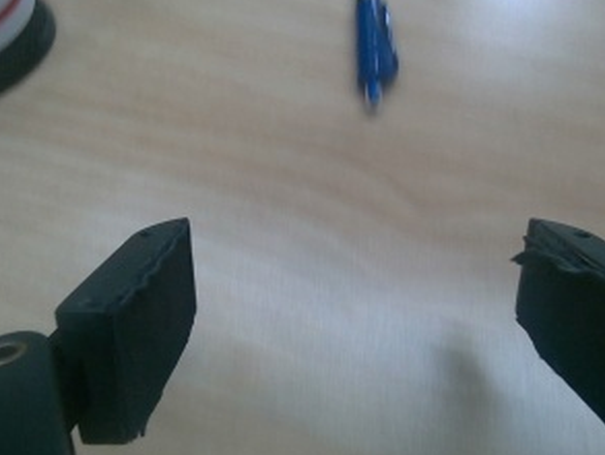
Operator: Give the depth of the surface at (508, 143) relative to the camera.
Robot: In camera coordinates, the surface at (508, 143) has a depth of 0.155 m.
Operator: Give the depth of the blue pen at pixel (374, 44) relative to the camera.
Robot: In camera coordinates, the blue pen at pixel (374, 44) has a depth of 0.172 m.
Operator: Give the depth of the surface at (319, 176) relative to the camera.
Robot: In camera coordinates, the surface at (319, 176) has a depth of 0.154 m.
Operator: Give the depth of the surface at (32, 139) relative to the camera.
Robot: In camera coordinates, the surface at (32, 139) has a depth of 0.170 m.
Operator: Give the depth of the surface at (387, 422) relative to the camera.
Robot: In camera coordinates, the surface at (387, 422) has a depth of 0.115 m.
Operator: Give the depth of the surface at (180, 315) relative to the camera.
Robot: In camera coordinates, the surface at (180, 315) has a depth of 0.089 m.
